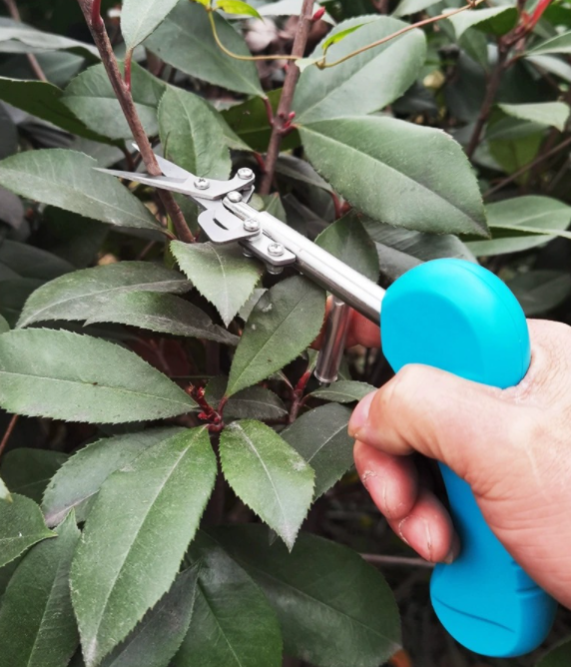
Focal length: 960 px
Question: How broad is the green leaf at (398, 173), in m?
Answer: 0.043 m

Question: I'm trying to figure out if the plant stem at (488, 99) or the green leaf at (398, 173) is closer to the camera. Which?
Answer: The green leaf

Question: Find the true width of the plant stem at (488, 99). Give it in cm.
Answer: 0.5 cm

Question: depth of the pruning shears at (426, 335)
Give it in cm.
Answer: 33.9 cm

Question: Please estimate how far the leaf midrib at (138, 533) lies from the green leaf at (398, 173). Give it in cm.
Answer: 18.9 cm

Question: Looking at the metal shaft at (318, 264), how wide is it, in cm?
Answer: 1.1 cm

